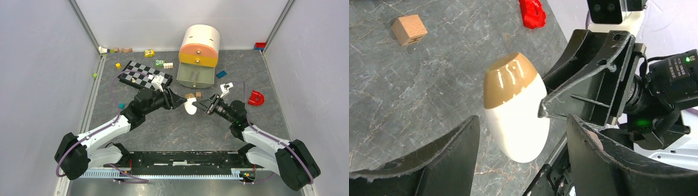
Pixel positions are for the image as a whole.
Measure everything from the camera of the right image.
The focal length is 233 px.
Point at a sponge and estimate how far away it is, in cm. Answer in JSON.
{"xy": [515, 108], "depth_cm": 18.0}
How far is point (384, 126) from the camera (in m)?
0.28
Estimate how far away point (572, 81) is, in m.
0.21
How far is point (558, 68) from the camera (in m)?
0.24
